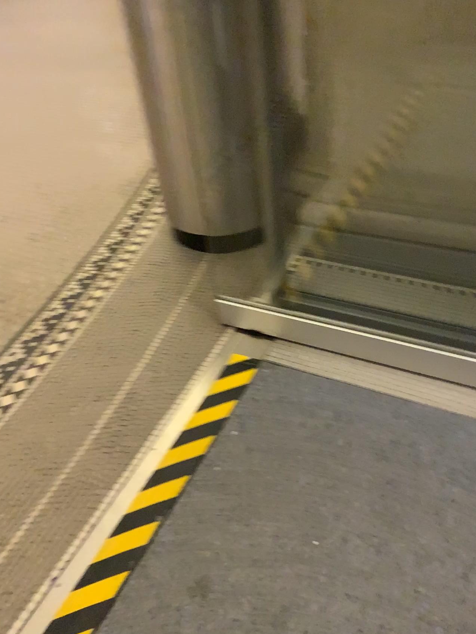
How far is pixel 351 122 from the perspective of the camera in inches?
85.6

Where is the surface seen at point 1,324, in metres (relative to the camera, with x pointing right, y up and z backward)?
(-0.89, -0.03, -2.22)

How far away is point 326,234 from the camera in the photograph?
2346 mm

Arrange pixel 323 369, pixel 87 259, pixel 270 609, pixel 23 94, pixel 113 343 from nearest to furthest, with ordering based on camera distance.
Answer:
pixel 270 609, pixel 323 369, pixel 113 343, pixel 87 259, pixel 23 94

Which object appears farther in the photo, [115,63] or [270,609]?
[115,63]

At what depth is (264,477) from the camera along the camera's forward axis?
159cm

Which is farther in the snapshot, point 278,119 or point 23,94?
point 23,94

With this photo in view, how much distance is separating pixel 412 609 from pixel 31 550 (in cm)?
91

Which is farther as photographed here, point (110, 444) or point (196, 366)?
point (196, 366)

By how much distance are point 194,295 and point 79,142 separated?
1797 millimetres

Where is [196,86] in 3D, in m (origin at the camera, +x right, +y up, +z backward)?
(-0.14, 0.78, -1.98)

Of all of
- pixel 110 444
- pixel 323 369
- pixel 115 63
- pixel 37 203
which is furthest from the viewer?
pixel 115 63

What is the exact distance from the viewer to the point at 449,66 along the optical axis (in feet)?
5.84

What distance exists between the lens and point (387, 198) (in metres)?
2.14

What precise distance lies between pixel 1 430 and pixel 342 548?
1063mm

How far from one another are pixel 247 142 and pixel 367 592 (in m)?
1.48

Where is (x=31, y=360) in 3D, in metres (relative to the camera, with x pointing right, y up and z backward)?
(-0.71, -0.15, -2.03)

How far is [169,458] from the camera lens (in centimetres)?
166

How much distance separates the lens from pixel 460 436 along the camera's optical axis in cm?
162

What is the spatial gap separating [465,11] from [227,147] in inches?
33.8

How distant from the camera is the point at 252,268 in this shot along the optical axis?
7.69ft

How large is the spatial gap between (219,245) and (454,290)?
94cm

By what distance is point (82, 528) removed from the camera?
152cm
